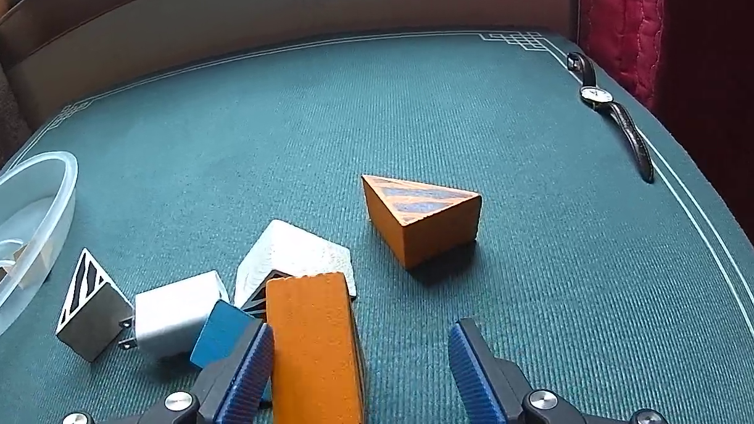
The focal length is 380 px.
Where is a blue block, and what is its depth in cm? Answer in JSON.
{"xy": [220, 334], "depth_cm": 13.3}
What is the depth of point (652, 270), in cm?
15.1
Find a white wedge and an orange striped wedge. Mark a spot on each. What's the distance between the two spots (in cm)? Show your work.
White wedge: at (294, 257), depth ≈ 15.8 cm
Orange striped wedge: at (424, 220), depth ≈ 15.5 cm
Gap in the image plane ≈ 5.6 cm
Depth gap = 15.8 - 15.5 = 0.3 cm
Distance = √(gap in the image plane² + depth gap²) = √(5.6² + 0.3²) = 5.6 cm
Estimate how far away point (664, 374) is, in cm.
11.4
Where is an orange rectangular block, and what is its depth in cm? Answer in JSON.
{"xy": [316, 361], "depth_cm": 11.5}
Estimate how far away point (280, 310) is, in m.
0.124
